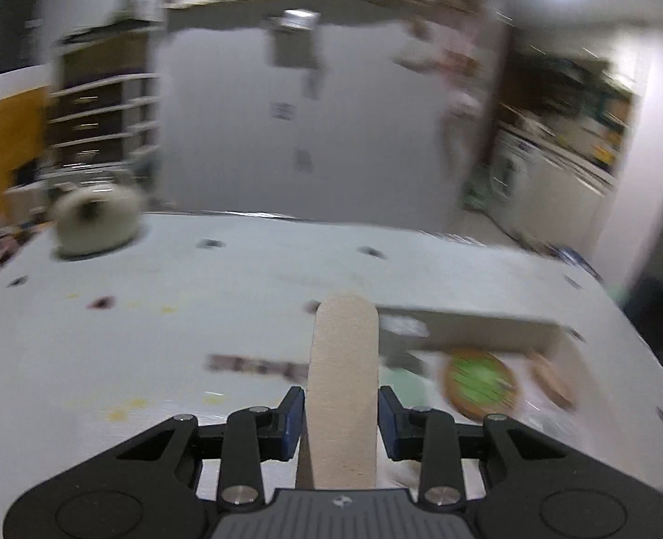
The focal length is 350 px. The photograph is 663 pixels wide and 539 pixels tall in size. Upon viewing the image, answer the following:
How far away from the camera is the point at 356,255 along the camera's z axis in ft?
1.766

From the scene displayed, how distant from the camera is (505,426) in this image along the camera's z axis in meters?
0.082

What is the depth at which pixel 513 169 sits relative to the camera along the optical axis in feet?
8.374

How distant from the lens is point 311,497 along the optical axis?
0.056 metres

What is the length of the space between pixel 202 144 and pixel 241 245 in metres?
0.787

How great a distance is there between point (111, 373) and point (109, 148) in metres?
0.906

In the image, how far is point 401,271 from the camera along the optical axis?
51.3 cm

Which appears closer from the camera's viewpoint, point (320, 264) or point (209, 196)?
point (320, 264)

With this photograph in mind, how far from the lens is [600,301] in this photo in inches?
20.80

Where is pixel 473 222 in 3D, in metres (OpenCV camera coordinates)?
(1.203, -0.429, 2.760)

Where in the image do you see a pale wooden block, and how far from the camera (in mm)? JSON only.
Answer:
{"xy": [344, 384], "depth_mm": 140}

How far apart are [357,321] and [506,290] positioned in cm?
44.0

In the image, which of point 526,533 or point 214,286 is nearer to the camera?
point 526,533

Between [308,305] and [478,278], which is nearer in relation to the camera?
[308,305]

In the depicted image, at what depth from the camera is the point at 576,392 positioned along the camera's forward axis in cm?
30.7

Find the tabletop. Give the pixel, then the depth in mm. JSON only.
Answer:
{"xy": [157, 338], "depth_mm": 343}

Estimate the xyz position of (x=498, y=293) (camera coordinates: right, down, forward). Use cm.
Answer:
(26.0, 3.2, 49.4)

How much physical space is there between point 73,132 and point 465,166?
53.22 inches

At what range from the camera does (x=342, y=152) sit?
1132 mm
